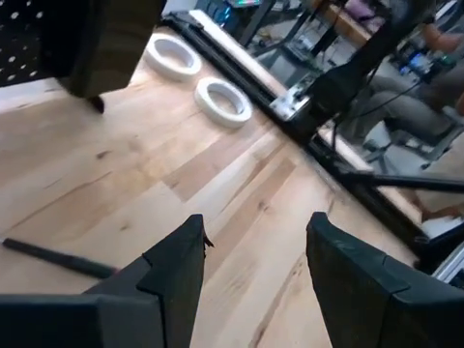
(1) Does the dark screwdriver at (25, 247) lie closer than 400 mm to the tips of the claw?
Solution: Yes.
